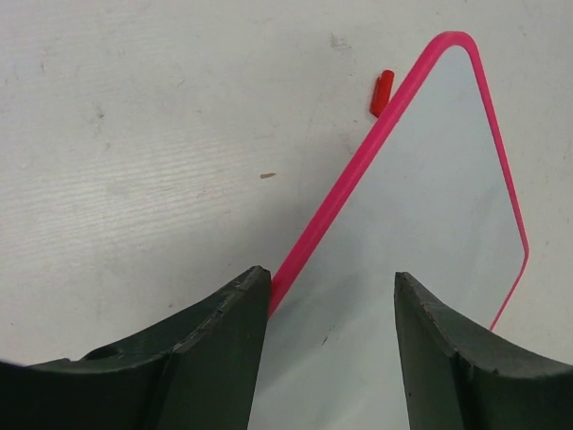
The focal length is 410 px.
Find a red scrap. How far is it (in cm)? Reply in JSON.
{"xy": [378, 95], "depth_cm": 35.6}
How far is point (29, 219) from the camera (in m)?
0.275
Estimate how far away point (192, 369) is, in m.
0.078
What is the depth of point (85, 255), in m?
0.287
